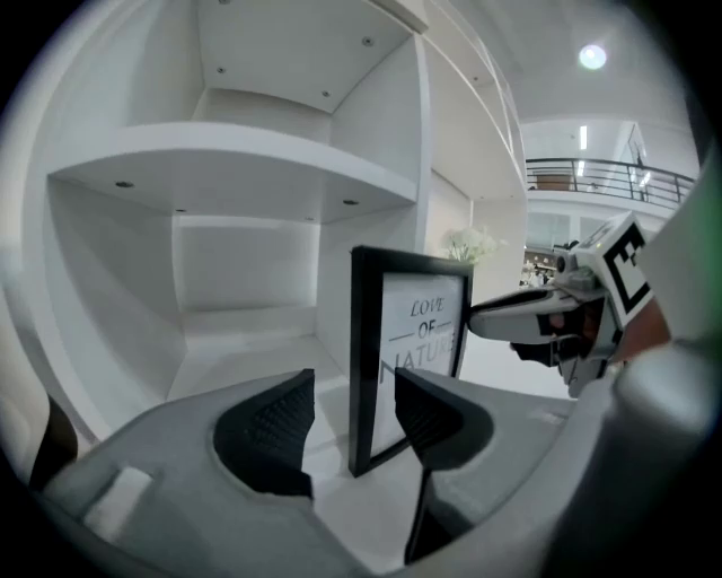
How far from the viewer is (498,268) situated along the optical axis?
0.596 meters

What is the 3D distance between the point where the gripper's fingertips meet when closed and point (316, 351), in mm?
227

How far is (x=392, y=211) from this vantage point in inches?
6.26

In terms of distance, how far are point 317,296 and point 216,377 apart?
0.232 m

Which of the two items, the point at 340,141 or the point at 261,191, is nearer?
the point at 261,191

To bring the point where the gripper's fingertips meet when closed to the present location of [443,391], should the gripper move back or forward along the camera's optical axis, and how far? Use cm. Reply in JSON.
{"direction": "back", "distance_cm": 4.7}

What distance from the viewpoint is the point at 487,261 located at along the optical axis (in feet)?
2.070

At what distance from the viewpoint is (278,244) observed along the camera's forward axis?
0.301 meters

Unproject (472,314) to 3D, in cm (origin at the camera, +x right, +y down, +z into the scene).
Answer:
(11.8, 2.8, 15.6)

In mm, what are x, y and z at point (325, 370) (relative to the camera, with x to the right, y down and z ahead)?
(-53, 136, 258)

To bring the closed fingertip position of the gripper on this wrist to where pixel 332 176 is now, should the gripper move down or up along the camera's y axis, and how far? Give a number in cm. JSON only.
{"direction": "up", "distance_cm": 12.5}

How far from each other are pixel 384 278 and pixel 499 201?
81.9cm

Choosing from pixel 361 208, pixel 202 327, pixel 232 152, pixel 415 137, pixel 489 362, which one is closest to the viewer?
pixel 232 152

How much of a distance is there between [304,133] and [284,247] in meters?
0.236

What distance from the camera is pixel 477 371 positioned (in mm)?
276

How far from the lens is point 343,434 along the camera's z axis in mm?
155

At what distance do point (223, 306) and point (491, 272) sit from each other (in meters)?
0.897

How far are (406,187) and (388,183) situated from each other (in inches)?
0.78

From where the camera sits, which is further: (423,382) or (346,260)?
(346,260)

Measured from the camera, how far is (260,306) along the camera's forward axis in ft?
1.005

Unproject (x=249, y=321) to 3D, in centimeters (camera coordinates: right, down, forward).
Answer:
(-20.7, 6.5, 29.2)

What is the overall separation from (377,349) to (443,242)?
455 mm

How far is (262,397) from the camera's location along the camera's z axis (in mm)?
57

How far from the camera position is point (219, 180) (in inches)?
3.54

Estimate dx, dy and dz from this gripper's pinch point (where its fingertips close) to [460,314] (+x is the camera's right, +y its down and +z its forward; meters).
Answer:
(0.100, -0.025, 0.051)

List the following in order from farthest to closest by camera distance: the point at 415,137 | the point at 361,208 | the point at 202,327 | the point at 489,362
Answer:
the point at 489,362 → the point at 202,327 → the point at 361,208 → the point at 415,137
